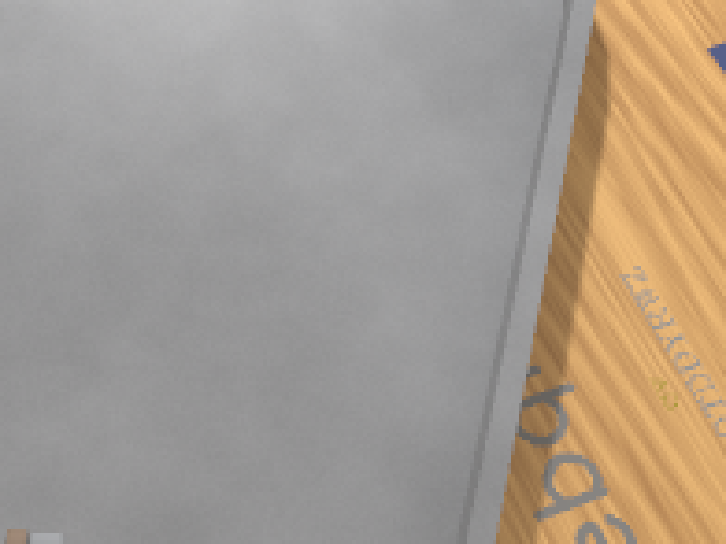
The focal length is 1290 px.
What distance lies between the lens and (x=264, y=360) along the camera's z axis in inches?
10.63

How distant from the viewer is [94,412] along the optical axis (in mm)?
258

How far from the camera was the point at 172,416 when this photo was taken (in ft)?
0.855

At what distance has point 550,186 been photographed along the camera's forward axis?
0.956ft

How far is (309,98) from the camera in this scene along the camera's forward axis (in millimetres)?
301

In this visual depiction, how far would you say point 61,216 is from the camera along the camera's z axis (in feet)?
0.902
